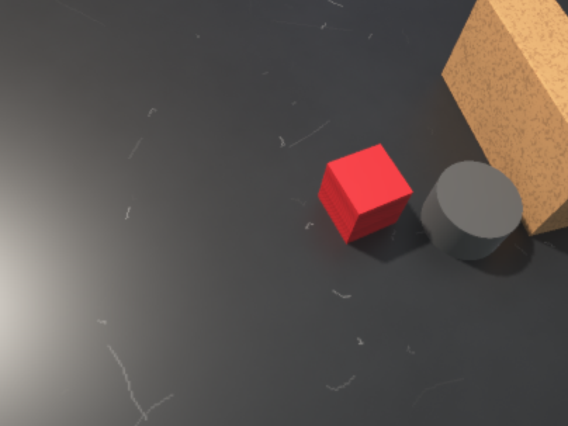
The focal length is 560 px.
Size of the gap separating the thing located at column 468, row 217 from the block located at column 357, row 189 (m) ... 0.013
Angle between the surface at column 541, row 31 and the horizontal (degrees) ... 0
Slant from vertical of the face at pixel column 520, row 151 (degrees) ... 0
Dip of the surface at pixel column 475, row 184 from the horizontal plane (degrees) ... 0
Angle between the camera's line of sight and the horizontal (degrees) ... 60
